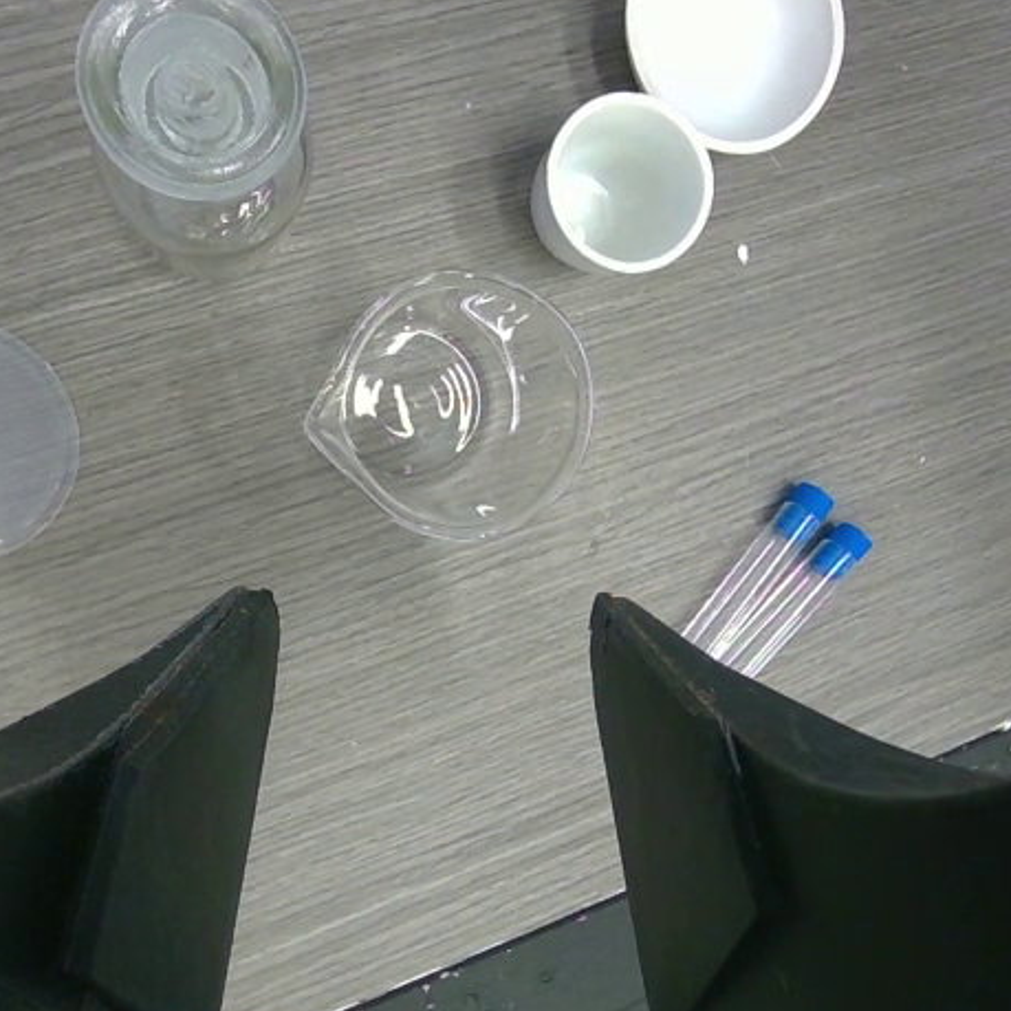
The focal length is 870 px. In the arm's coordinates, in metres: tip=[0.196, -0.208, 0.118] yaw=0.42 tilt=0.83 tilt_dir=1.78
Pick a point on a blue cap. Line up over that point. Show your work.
Blue cap: at (849, 542)
Spot straight below the gripper: (351, 545)
Gap right in the image ≈ 0.158 m
Gap up in the image ≈ -0.001 m
Image right, in the arm's axes = (cos(yaw), sin(yaw)) = (cos(0.42), sin(0.42)) = (0.913, 0.408)
Image up, in the arm's axes = (-sin(yaw), cos(yaw)) = (-0.408, 0.913)
Move = gap right × image right + gap up × image up = 0.158 × (0.913, 0.408) + (-0.001) × (-0.408, 0.913) = (0.145, 0.064) m
Goal = tip + move = (0.196, -0.208) + (0.145, 0.064) = (0.341, -0.144) m
Distance to move = √(0.145² + 0.064²) = 0.158 m
Lined up to begin with (within 0.02 m)? 0.158 ≥ 0.02, so no
